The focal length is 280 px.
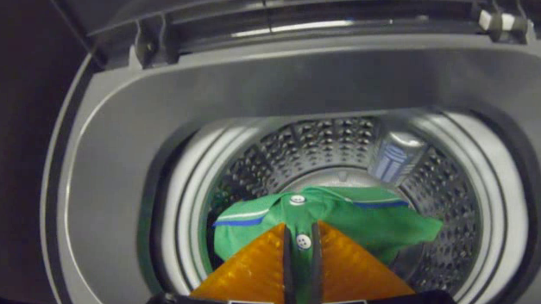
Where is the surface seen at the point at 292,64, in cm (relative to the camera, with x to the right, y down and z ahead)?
(1.1, -5.3, 14.1)

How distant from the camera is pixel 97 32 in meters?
0.159

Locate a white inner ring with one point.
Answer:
[177, 209]

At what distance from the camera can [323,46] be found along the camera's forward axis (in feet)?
0.430

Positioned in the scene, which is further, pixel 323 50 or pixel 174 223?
pixel 174 223

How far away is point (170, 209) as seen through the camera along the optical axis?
0.199 m

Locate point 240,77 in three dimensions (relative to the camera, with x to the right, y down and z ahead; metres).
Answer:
(-0.018, -0.048, 0.154)

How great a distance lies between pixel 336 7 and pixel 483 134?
146 millimetres

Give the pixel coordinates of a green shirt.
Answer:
(375, 220)

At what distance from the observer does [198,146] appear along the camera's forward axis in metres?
0.209

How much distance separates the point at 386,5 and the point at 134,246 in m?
0.231

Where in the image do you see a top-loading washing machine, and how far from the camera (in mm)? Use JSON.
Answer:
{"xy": [341, 88], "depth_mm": 154}

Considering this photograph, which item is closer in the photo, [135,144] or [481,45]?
[481,45]

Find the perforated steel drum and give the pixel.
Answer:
(454, 191)

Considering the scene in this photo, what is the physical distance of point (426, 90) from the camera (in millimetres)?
145

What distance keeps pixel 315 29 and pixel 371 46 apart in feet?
0.124

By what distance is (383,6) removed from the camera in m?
0.131

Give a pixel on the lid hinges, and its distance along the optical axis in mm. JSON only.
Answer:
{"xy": [503, 23], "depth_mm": 102}

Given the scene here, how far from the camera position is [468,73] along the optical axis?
0.125m

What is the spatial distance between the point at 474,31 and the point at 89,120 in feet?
0.793

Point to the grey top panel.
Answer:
(108, 148)

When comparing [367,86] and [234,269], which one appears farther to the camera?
[367,86]

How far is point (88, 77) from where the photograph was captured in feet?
0.561
